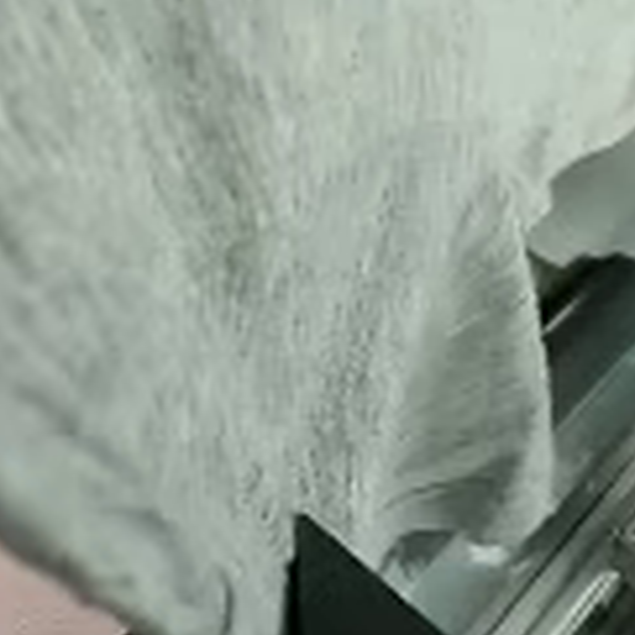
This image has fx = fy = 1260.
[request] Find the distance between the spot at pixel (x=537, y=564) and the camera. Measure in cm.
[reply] That's 49.9 centimeters.
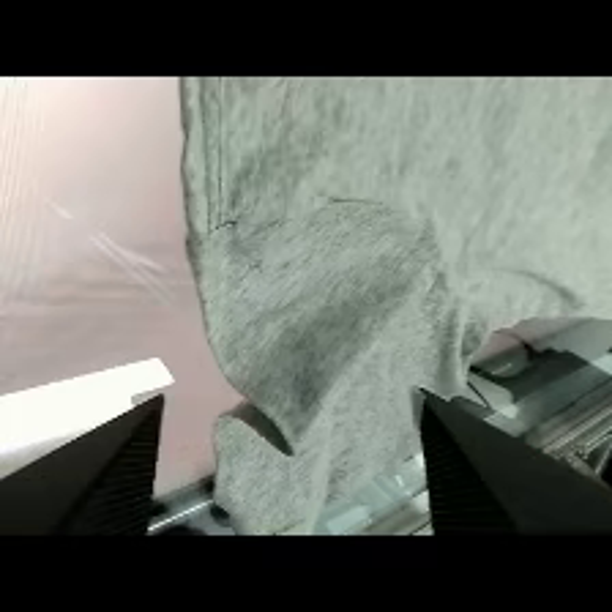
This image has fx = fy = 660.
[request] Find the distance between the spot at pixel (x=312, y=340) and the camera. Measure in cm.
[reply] That's 30.1 centimeters.
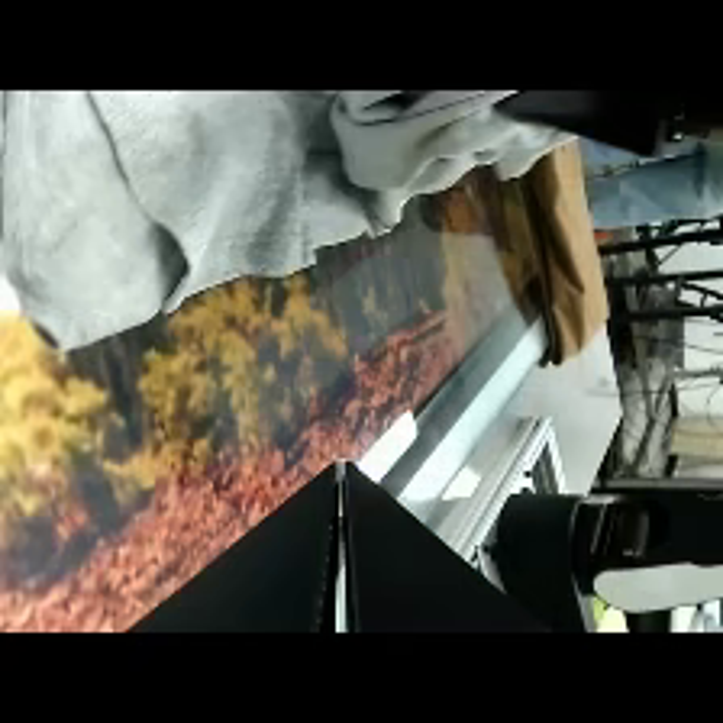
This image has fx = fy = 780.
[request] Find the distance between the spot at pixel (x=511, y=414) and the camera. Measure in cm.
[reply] That's 85.7 centimeters.
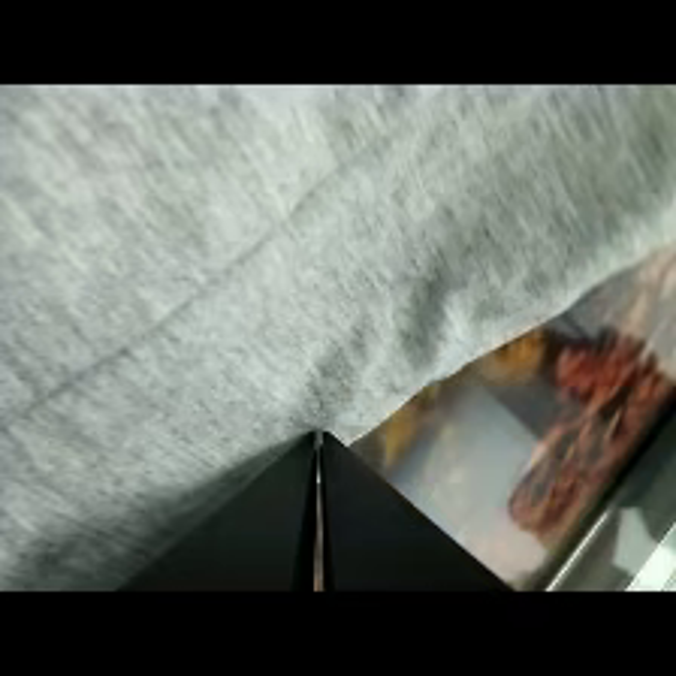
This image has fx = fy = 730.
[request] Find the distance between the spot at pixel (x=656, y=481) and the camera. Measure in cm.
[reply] That's 36.0 centimeters.
